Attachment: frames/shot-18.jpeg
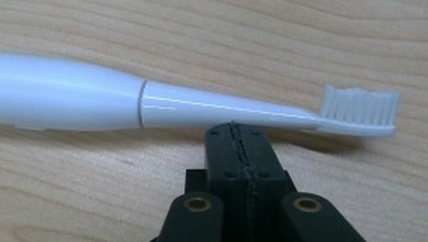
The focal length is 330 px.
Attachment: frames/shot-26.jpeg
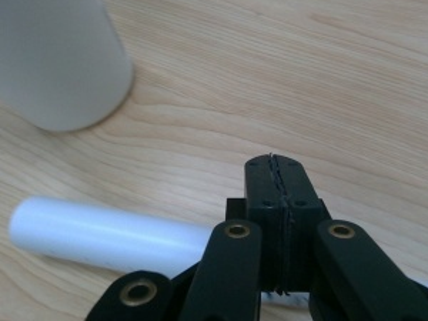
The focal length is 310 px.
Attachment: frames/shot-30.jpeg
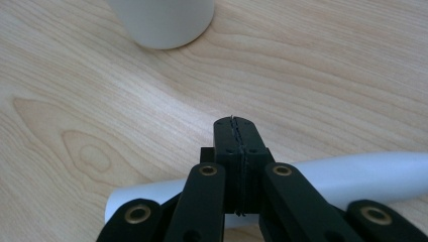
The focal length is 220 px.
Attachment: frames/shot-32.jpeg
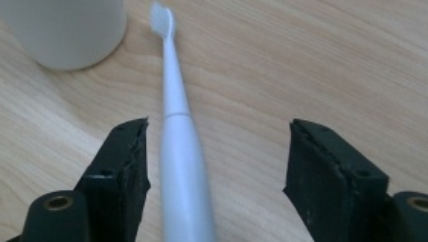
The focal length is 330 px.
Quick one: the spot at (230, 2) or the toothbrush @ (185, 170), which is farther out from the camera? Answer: the spot at (230, 2)
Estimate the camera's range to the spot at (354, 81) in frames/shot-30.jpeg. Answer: 0.132 meters
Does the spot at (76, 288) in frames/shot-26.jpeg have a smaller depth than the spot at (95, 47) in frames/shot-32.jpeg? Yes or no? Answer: yes
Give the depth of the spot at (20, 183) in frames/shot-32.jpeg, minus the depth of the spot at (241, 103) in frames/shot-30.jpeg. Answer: 0.038 meters
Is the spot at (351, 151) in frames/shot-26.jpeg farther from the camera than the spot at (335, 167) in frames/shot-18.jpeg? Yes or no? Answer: yes
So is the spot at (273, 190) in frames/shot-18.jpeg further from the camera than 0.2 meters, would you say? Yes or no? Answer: no
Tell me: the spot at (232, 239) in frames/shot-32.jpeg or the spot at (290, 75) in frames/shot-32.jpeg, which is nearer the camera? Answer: the spot at (232, 239) in frames/shot-32.jpeg
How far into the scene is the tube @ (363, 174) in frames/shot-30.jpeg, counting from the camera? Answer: 0.083 meters
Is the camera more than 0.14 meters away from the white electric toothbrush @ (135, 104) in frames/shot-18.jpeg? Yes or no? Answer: no
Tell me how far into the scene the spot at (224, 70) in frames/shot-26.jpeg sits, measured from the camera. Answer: 0.190 meters
